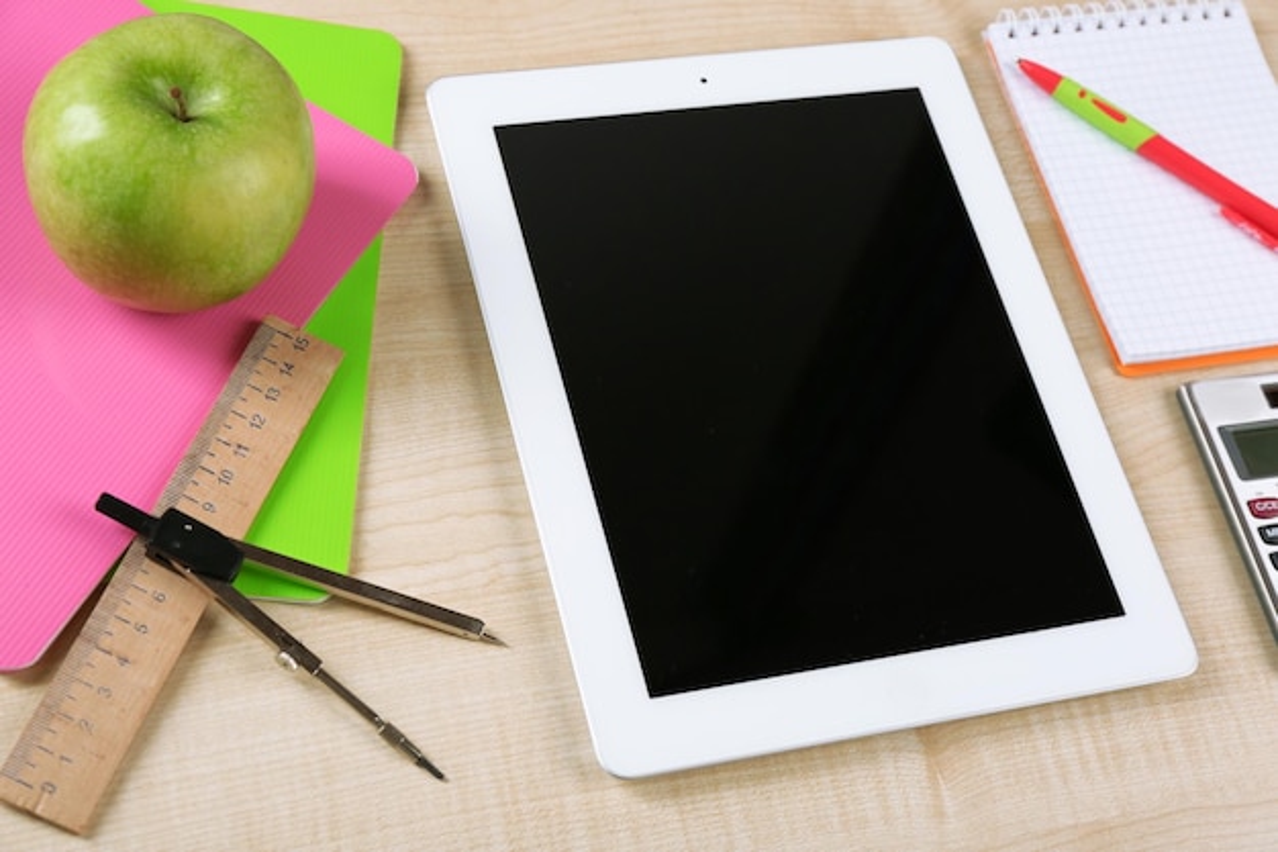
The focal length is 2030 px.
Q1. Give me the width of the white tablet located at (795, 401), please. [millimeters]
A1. Maybe 183 millimeters.

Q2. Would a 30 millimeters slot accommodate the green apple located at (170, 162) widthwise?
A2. no

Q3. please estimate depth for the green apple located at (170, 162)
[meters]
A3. Looks like 0.565 meters.

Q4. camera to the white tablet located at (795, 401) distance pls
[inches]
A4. Around 25.4 inches.

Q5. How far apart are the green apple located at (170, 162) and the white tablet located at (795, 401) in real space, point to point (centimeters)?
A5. Around 20.8 centimeters.

